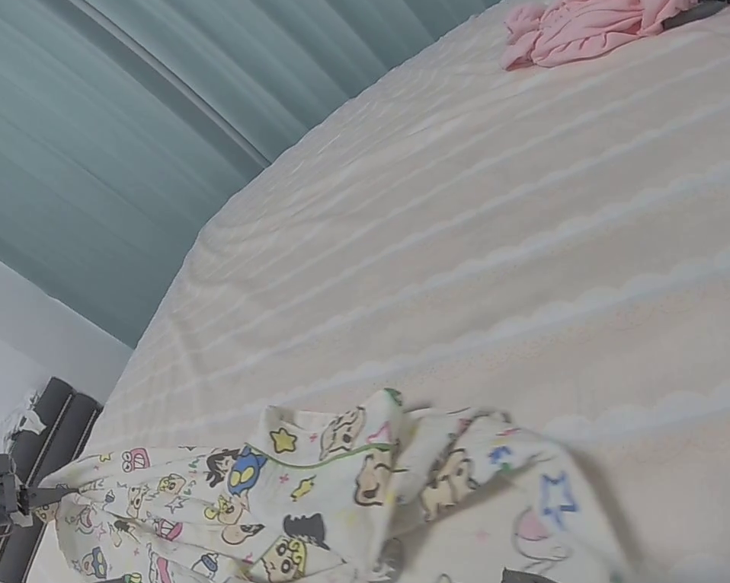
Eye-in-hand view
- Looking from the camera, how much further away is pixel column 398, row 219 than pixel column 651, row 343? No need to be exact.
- 27 cm
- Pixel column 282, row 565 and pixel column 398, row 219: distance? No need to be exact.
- 37 cm
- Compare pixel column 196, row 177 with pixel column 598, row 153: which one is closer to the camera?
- pixel column 598, row 153
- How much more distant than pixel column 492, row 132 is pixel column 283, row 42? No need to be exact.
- 85 cm
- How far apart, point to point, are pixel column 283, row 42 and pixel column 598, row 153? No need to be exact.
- 133 cm
